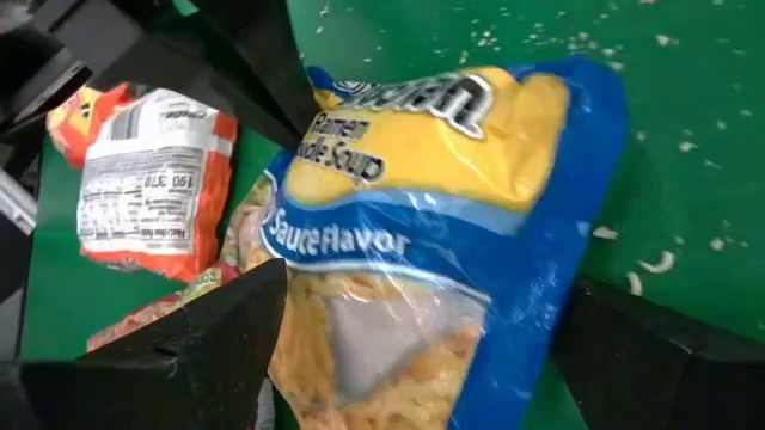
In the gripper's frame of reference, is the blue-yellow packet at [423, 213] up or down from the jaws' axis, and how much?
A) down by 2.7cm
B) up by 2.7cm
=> B) up by 2.7cm
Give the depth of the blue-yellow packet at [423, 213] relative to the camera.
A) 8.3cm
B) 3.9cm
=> A) 8.3cm
